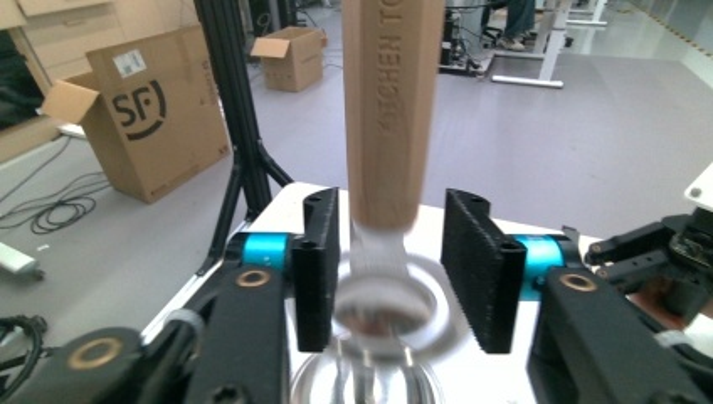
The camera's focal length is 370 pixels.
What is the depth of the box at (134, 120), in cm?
148.0
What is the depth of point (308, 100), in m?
2.618
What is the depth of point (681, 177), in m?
1.794
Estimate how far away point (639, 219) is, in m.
1.536
